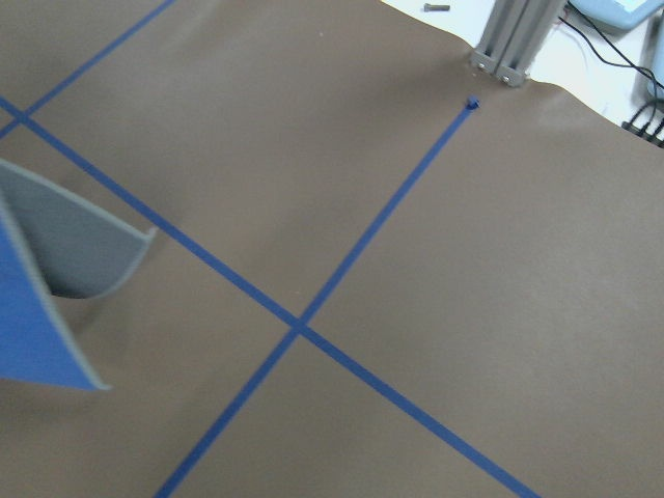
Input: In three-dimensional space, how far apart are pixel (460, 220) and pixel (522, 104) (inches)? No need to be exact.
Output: 7 inches
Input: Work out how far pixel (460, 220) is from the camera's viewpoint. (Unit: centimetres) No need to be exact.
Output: 50 centimetres
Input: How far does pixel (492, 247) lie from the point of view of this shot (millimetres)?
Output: 485 millimetres
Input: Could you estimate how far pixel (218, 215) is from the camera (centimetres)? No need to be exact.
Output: 49 centimetres
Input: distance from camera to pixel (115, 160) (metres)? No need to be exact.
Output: 0.52 metres
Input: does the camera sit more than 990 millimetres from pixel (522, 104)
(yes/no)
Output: no
